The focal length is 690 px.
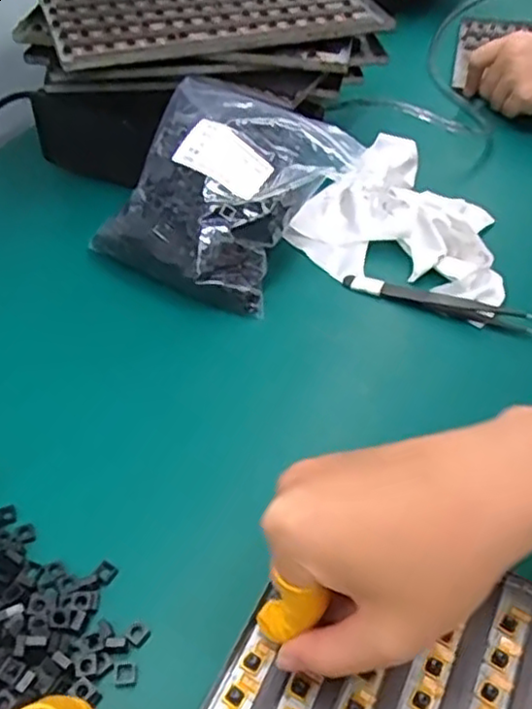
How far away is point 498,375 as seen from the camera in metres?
0.435

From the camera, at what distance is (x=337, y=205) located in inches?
20.28

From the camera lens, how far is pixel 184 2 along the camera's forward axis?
0.544 meters

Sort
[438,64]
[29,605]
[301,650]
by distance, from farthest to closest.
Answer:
1. [438,64]
2. [29,605]
3. [301,650]

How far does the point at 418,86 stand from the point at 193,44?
0.830ft

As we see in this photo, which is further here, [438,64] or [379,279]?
[438,64]

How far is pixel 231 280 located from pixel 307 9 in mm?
258

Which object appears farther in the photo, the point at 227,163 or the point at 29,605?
the point at 227,163

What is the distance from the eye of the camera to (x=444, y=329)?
1.444 ft

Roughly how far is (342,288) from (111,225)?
6.39 inches

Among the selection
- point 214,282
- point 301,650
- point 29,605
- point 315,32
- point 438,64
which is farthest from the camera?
point 438,64

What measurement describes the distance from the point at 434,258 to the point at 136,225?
0.651ft

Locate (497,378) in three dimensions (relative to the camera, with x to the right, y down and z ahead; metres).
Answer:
(0.147, 0.015, 0.436)

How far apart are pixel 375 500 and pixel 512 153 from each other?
440 millimetres

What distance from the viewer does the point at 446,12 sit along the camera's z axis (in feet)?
2.732

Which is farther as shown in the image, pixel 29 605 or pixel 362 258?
pixel 362 258

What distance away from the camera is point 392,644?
23.5 centimetres

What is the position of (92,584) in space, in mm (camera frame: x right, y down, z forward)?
(-79, 105, 312)

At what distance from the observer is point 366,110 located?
0.575 meters

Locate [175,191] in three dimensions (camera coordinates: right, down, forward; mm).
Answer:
(-58, -104, 436)

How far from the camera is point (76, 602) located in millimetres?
303

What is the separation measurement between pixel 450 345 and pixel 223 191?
0.574 ft

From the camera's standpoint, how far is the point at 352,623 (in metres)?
0.246
